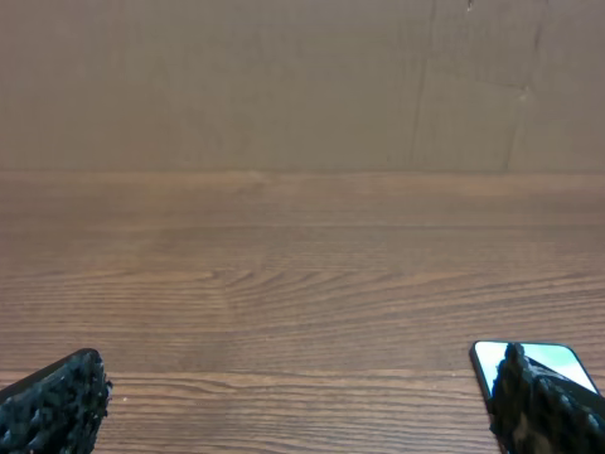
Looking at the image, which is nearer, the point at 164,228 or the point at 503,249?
the point at 503,249

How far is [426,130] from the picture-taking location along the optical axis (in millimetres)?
587

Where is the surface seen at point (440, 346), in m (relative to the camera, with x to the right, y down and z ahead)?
(0.108, 0.094, 0.319)

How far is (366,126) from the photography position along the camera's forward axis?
58.5 centimetres

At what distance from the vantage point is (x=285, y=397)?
27.9 cm

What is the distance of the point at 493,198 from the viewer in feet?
1.76

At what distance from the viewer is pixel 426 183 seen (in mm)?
577

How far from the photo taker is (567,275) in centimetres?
39.5

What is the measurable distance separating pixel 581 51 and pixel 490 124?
0.14 m

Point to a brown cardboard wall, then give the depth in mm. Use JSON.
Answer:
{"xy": [306, 76], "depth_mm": 552}

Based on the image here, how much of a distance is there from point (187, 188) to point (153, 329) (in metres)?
0.27

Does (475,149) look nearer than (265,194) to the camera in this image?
No

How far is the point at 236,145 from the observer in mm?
599

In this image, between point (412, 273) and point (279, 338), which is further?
point (412, 273)

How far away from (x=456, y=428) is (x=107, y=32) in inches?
22.84

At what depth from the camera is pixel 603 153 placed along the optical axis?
1.979 ft

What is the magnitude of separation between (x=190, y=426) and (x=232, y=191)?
34.5cm

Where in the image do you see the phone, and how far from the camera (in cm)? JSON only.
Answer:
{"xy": [558, 361], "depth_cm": 29.3}

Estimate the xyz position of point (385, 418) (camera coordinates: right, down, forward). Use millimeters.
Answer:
(54, 125, 265)
